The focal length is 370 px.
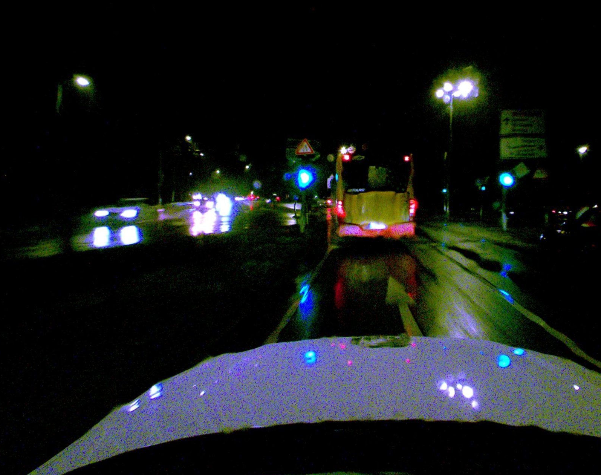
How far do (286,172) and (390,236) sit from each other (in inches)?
292

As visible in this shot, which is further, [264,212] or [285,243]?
[285,243]

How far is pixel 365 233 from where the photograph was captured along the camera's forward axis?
36.2ft

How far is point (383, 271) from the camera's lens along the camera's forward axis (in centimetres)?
1101

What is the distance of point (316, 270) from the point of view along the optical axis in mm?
8192

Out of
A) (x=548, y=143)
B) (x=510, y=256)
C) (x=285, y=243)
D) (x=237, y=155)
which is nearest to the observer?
(x=510, y=256)

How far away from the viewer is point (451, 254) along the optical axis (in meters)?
9.22

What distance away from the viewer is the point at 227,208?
6940 mm

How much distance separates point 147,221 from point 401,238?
1829cm

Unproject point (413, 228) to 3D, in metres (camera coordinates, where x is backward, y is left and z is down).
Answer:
(-10.91, -3.47, -0.24)

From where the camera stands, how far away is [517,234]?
510 inches

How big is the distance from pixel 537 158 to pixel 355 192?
33.9 ft

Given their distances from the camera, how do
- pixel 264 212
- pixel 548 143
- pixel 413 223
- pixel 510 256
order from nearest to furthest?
1. pixel 264 212
2. pixel 510 256
3. pixel 413 223
4. pixel 548 143

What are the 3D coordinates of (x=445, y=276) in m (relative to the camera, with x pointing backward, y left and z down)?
(-6.72, -2.75, 0.77)

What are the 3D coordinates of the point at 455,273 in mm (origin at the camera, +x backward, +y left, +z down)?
(-7024, -3096, 737)

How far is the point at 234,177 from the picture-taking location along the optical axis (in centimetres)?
641

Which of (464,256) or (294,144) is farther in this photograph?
(294,144)

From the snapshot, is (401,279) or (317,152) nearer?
(401,279)

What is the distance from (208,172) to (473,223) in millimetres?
16412

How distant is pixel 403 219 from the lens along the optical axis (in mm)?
10889

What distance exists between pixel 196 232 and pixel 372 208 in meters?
6.29

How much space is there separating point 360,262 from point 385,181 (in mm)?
2571

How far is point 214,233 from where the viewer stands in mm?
13504
